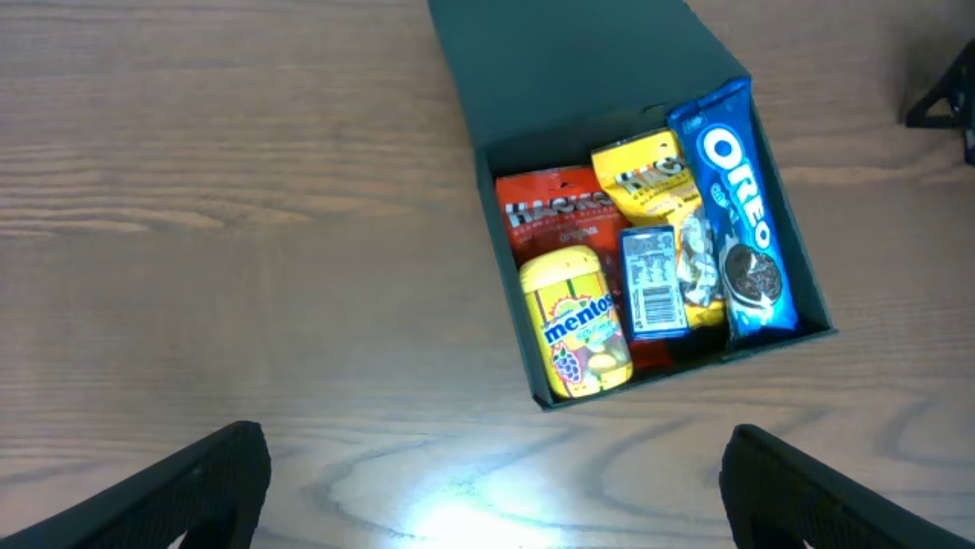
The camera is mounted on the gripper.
### How much does the yellow-lidded tub at (584, 349) measure along its longest side? Roughly is fine.
About 0.09 m

### In this picture, how far from the camera is the yellow-lidded tub at (584, 349)? Roughly is fine.
About 0.31 m

### For a 0.022 m opening, is the yellow-lidded tub at (584, 349) narrow enough? Answer yes or no.
No

